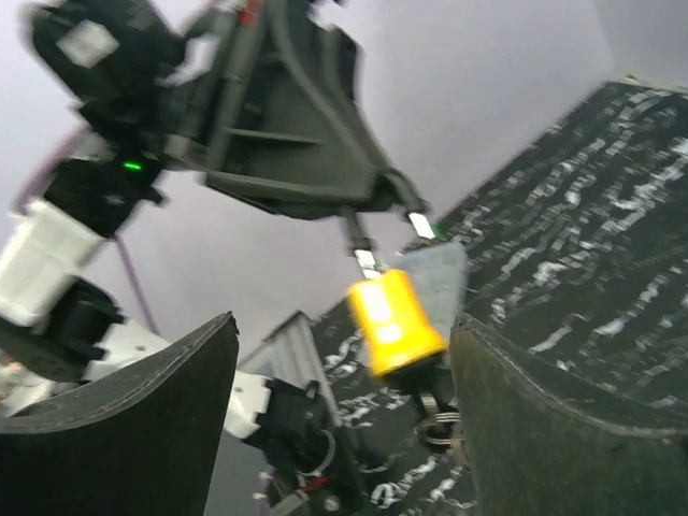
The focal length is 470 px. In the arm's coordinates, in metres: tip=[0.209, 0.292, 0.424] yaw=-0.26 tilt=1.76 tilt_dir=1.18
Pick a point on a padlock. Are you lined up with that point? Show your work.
Padlock: pixel (392, 324)
Where the gripper would land if it went straight down: (373, 369)
Error right in the image ≈ 0.012 m
Error up in the image ≈ 0.009 m
Image right, in the arm's axes = (cos(yaw), sin(yaw)) = (cos(-0.26), sin(-0.26)) = (0.966, -0.257)
Image up, in the arm's axes = (-sin(yaw), cos(yaw)) = (0.257, 0.966)
Move = error right · image right + error up · image up = 0.012 · (0.966, -0.257) + 0.009 · (0.257, 0.966) = (0.014, 0.006) m
Goal = tip + move = (0.209, 0.292) + (0.014, 0.006) = (0.223, 0.298) m
Distance to move = √(0.014² + 0.006²) = 0.015 m
Lined up (within 0.02 m)? 0.015 < 0.02, so yes
